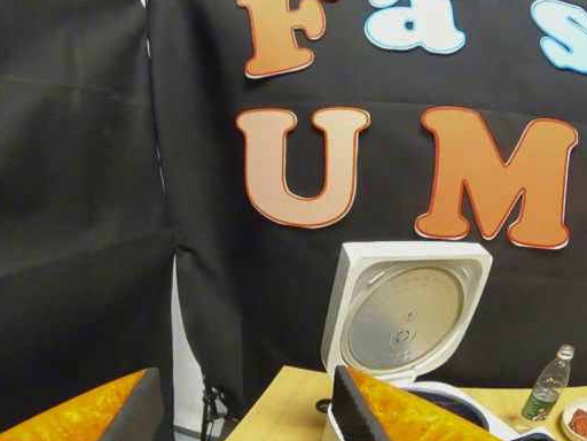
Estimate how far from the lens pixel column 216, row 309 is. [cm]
104.4 centimetres
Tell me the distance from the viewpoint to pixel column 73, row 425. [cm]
8.4 centimetres
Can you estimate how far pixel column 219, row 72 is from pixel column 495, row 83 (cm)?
67.9 centimetres
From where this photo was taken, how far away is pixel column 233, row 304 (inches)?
41.8 inches
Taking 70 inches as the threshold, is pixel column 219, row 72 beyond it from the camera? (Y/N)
N
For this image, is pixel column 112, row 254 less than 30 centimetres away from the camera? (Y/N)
N
